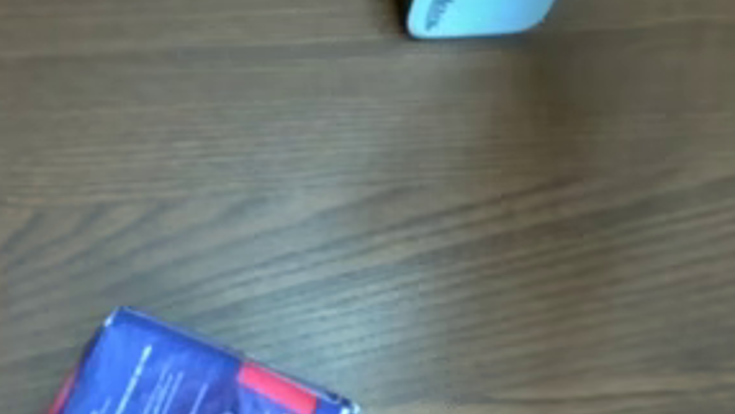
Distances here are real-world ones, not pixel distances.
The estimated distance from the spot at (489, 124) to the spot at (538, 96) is 3.9 cm.
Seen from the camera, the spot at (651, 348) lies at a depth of 47.1 cm.
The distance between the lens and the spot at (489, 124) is 49.7 cm.
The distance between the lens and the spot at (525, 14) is 49.9 cm.
